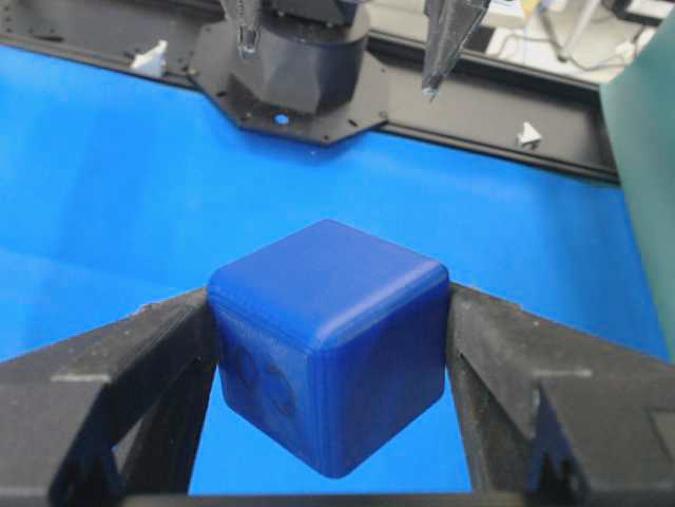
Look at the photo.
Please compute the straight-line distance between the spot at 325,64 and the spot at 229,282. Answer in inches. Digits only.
20.0
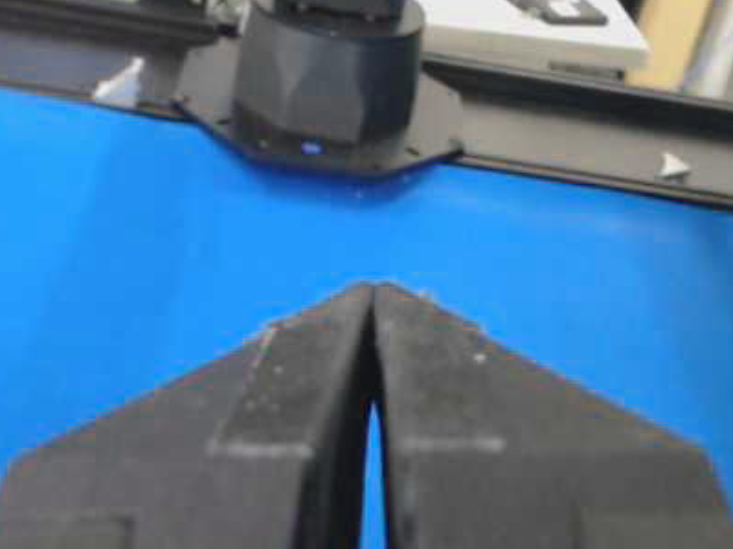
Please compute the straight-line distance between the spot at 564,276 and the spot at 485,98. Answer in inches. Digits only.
9.1
